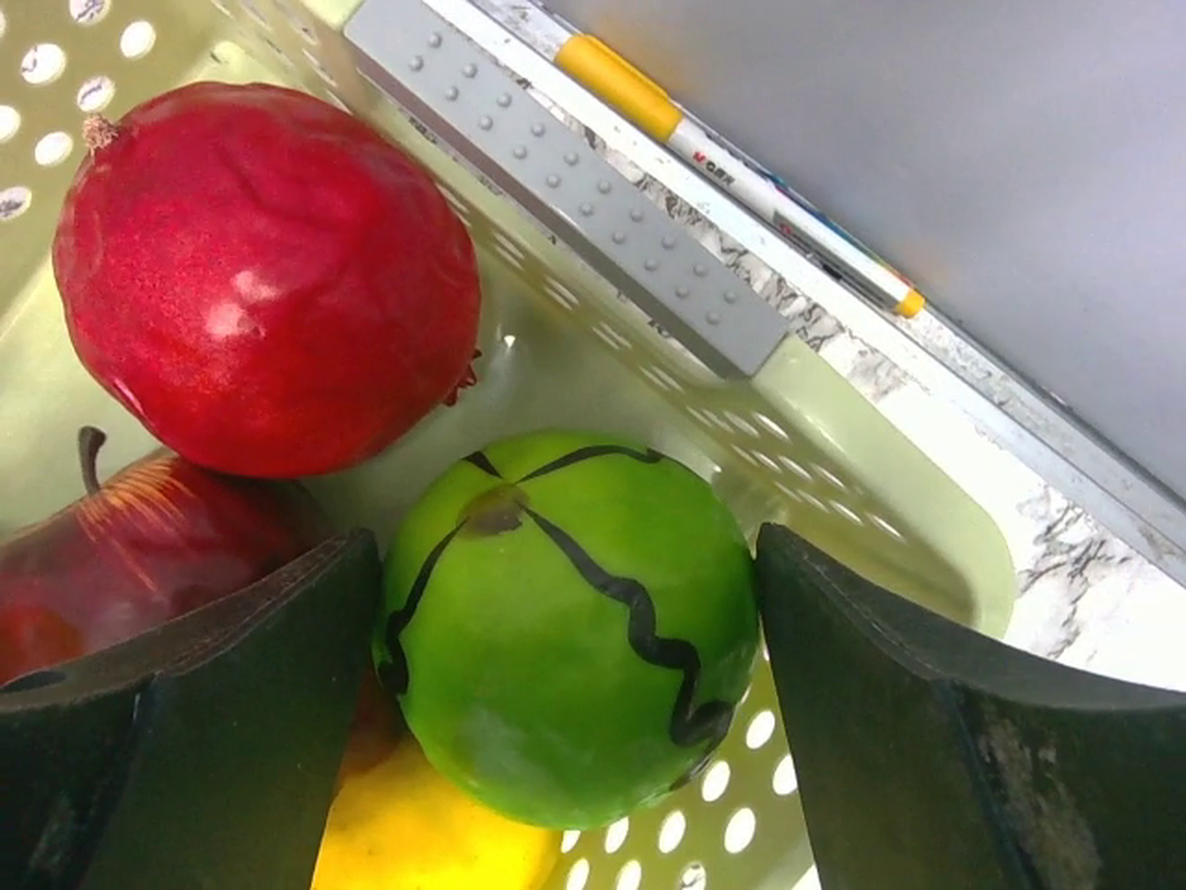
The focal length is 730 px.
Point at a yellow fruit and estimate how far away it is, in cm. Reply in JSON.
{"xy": [401, 829], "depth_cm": 15.6}
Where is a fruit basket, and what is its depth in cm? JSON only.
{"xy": [586, 264], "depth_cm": 12.2}
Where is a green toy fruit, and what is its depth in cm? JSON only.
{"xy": [566, 638], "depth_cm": 11.1}
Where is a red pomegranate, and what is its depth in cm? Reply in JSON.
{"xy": [265, 269], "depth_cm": 11.3}
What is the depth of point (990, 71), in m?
0.136
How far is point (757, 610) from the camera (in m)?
0.134
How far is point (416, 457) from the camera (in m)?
0.191
